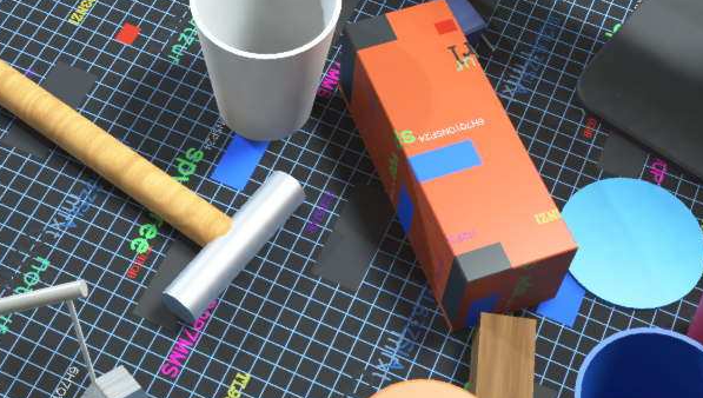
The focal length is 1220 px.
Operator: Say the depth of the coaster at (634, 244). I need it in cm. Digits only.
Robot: 78.5
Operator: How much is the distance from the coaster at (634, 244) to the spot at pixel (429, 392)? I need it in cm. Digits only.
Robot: 25.9
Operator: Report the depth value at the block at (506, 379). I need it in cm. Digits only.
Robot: 69.9
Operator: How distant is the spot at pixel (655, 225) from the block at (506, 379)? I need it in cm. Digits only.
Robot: 16.6
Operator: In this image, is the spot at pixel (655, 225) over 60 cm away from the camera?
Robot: yes
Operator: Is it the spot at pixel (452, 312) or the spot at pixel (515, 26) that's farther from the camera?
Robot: spot at pixel (515, 26)
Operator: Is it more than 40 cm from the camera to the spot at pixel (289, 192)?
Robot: yes
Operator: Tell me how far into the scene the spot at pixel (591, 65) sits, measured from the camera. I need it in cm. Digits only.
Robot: 84.9
